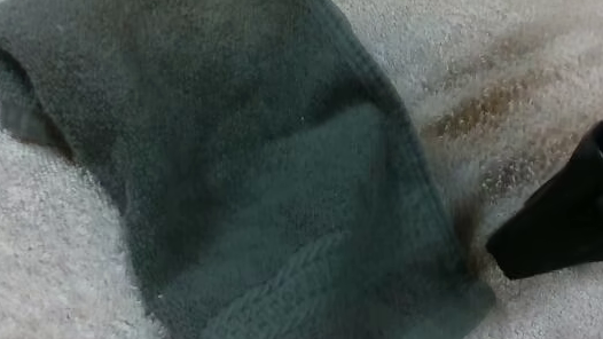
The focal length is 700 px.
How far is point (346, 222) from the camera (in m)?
0.292
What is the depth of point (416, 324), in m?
0.296
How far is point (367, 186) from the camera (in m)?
0.297
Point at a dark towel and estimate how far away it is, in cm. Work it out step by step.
Pixel: (331, 209)
Edges: (131, 259), (397, 96)
Apparent size = sqrt((397 - 131)^2 + (259 - 96)^2) = 312 px
Actual size ≈ 13.7 cm
Depth = focal length * actual size / apparent size = 700 * 13.7 / 312 = 30.7 cm
